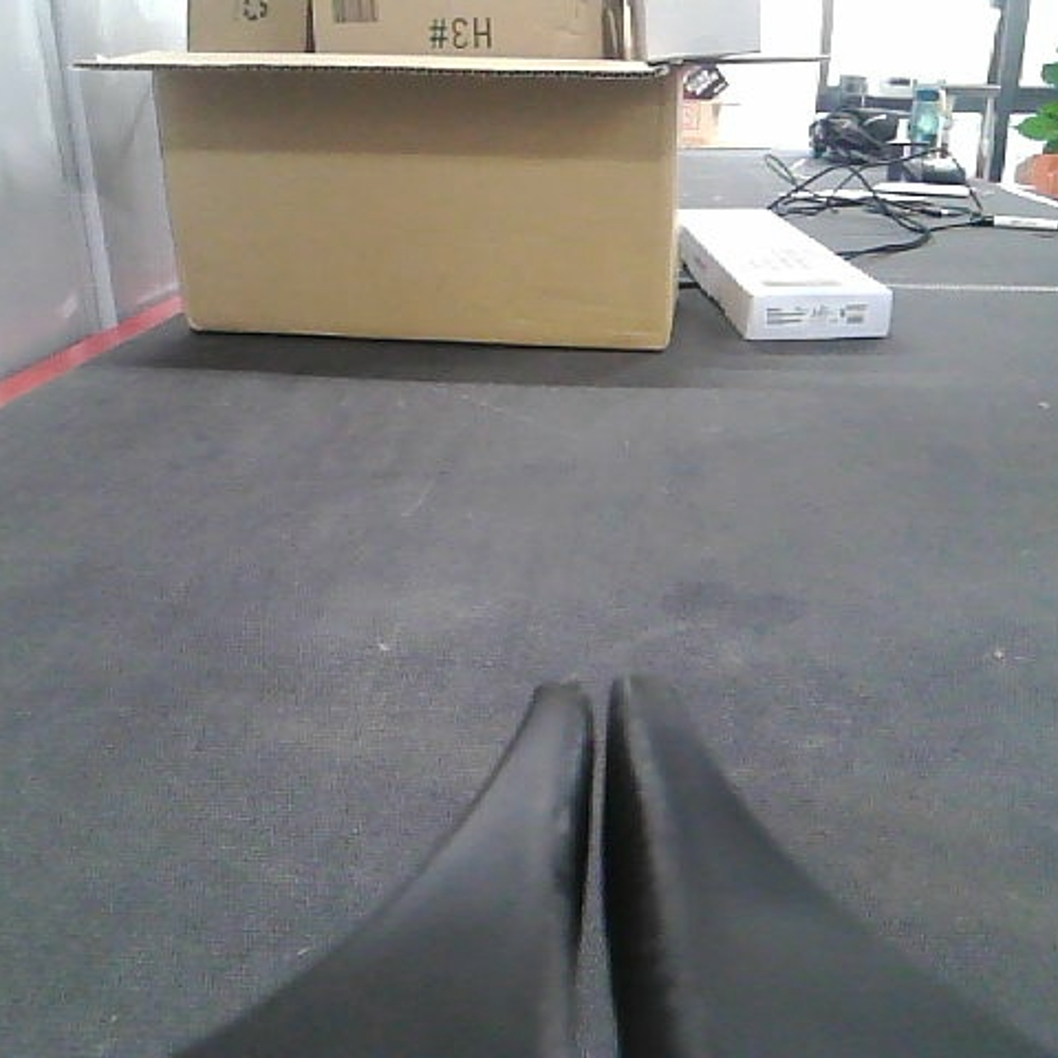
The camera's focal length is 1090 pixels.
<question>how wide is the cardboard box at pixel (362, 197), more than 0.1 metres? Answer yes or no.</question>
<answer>Yes</answer>
